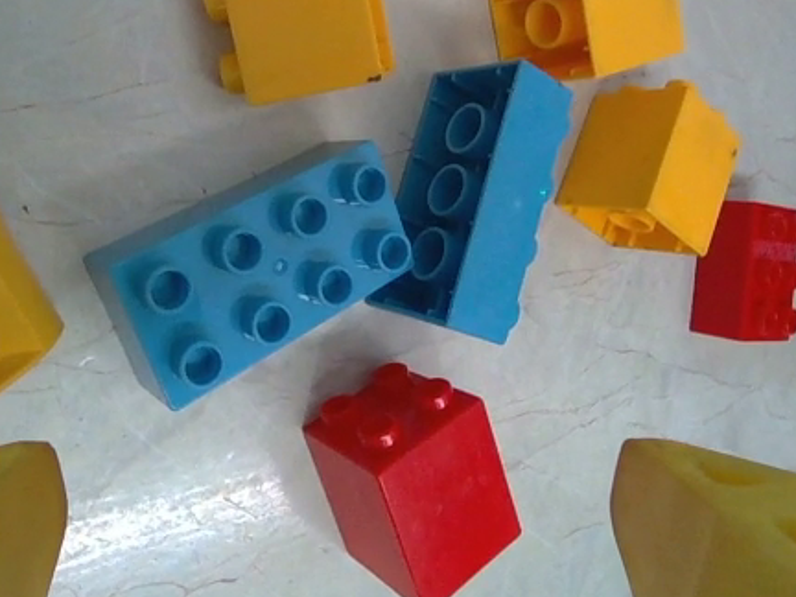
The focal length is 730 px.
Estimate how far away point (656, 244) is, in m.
0.217
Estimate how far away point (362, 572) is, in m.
0.187
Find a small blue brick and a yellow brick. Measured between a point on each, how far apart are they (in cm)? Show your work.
Small blue brick: pixel (478, 181), depth ≈ 17.0 cm
Yellow brick: pixel (649, 168), depth ≈ 19.6 cm
Offset across the image ≈ 5.3 cm
Depth offset = 19.6 - 17.0 = 2.6 cm
Distance = √(offset across the image² + depth offset²) = √(5.3² + 2.6²) = 5.9 cm
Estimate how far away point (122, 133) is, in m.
0.149
